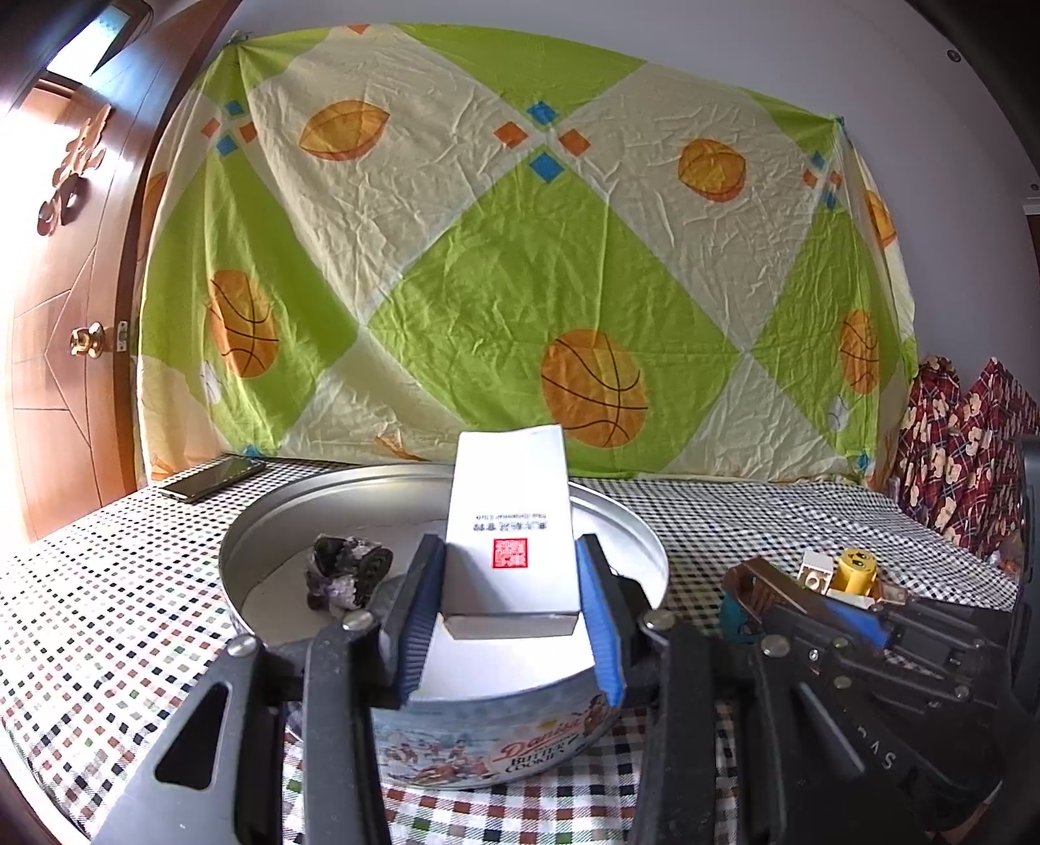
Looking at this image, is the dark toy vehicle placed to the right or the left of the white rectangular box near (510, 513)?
Left.
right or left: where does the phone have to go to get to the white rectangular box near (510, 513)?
Right.
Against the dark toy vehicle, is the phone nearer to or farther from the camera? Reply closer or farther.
Farther.
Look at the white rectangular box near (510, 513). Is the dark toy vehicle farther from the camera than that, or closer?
Farther.
